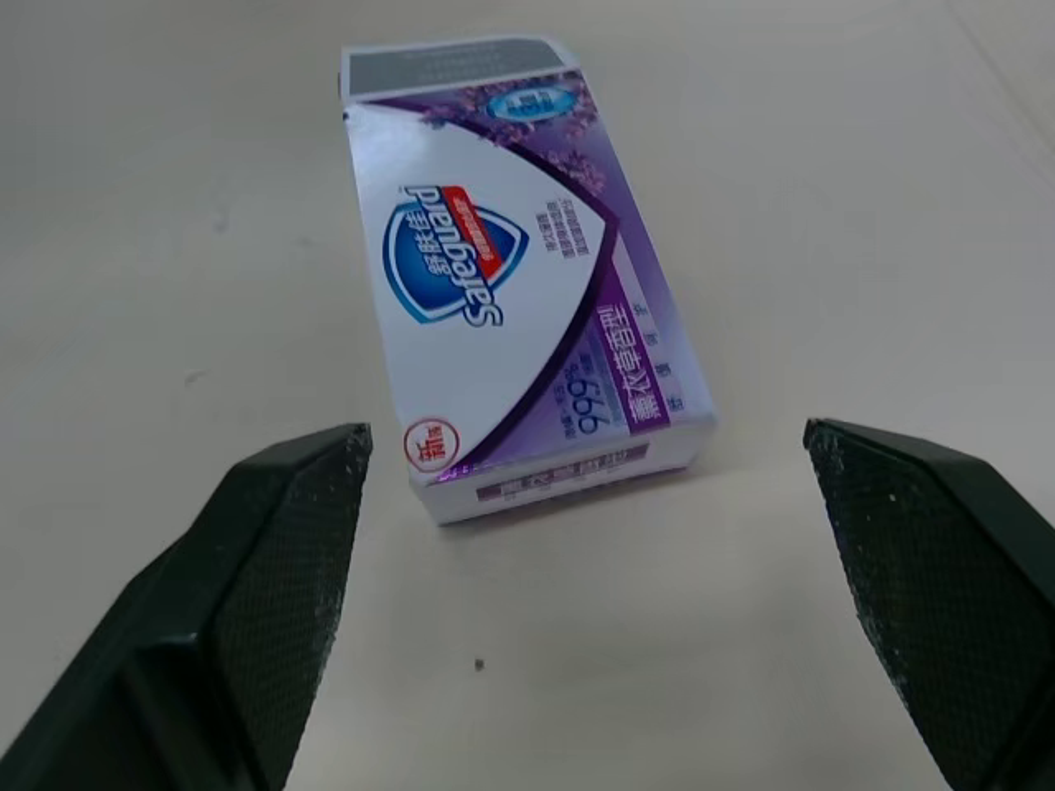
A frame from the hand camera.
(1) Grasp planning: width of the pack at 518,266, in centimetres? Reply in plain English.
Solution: The width of the pack at 518,266 is 5.9 cm.
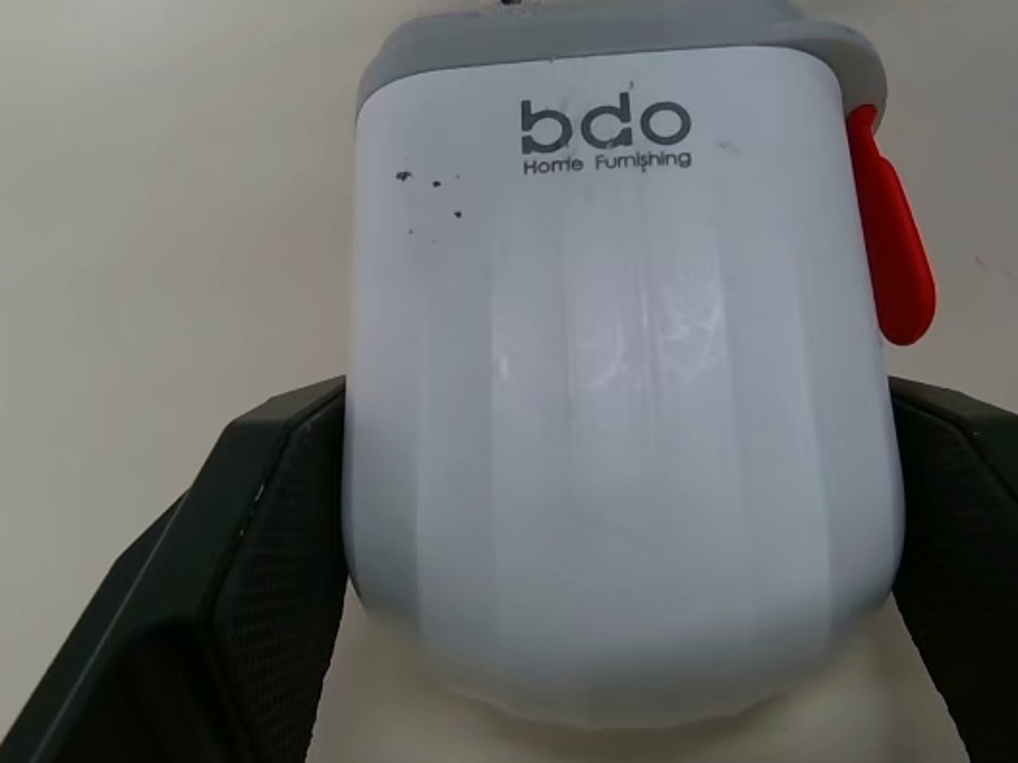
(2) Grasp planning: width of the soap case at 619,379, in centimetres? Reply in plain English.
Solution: The width of the soap case at 619,379 is 5.7 cm.
